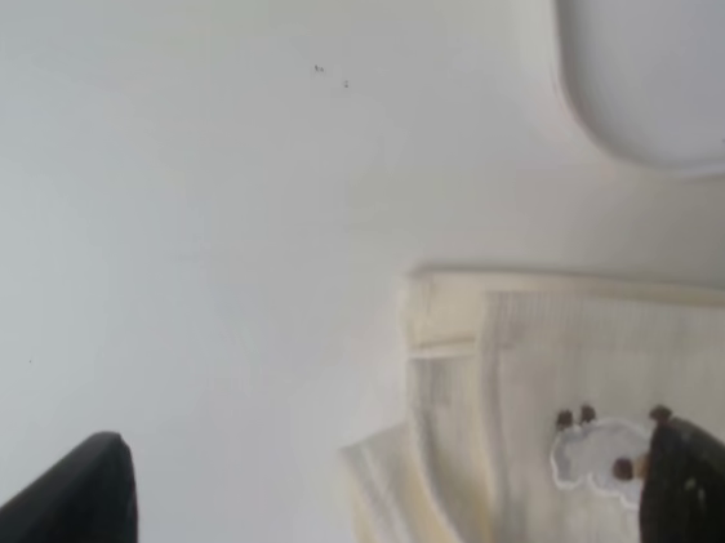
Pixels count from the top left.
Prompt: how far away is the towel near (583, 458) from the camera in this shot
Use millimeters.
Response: About 239 mm from the camera.

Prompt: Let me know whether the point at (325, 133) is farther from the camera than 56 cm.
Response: No.

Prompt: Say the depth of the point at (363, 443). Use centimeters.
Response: That's 23.9 cm.

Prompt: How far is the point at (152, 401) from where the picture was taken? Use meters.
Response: Close to 0.239 m.

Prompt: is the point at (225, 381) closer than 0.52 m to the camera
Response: Yes.

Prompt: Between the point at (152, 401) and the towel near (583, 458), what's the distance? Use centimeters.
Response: They're about 13.1 cm apart.

